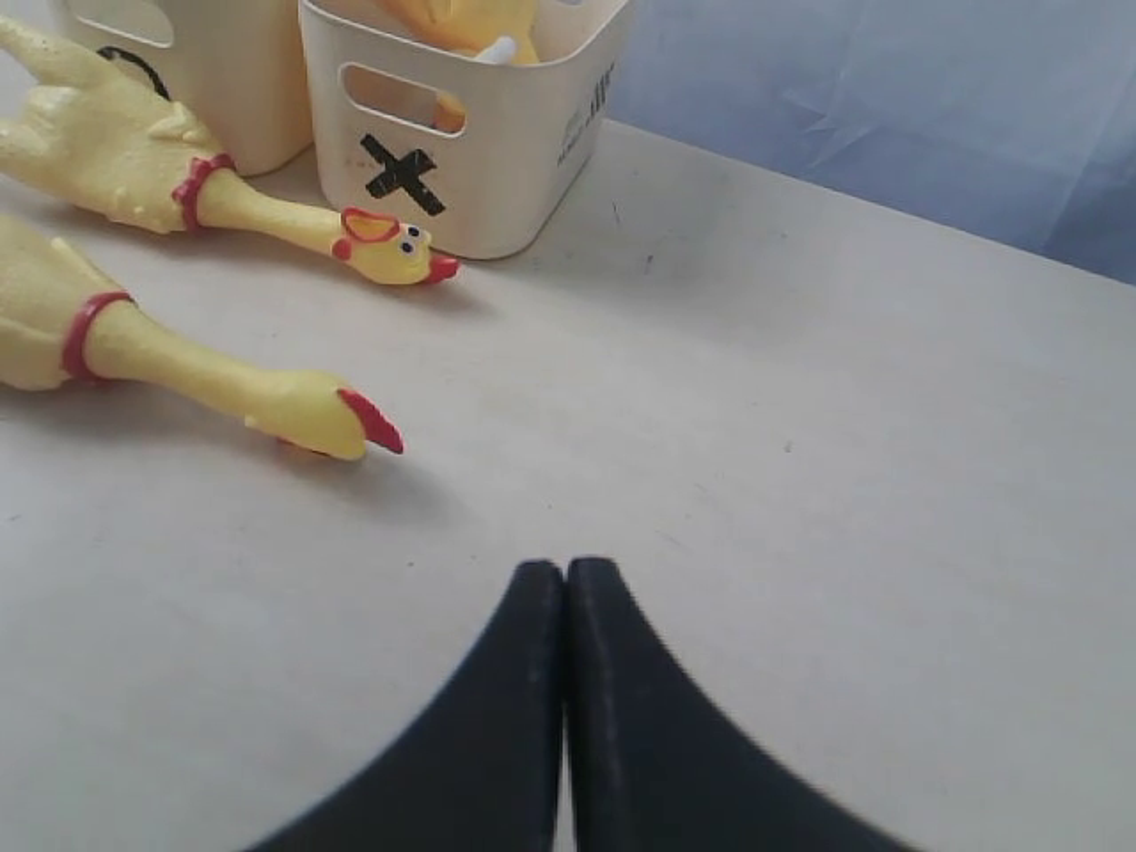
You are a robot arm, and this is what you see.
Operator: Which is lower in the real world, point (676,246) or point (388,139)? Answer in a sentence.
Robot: Of point (676,246) and point (388,139), point (676,246) is lower.
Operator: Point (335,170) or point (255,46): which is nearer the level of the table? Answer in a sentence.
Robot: The one that's lower is point (335,170).
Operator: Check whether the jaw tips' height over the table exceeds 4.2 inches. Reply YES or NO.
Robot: YES
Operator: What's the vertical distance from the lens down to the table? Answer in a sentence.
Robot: The camera is 14.1 inches above the table.
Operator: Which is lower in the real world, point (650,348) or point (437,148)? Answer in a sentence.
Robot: Of point (650,348) and point (437,148), point (650,348) is lower.
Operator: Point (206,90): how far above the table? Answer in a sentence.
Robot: Point (206,90) is 2.8 inches above the table.
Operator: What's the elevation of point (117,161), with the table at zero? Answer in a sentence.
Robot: Measured up from the table, point (117,161) is at 1.9 inches.
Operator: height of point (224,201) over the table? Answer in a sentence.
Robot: Measured up from the table, point (224,201) is at 1.5 inches.
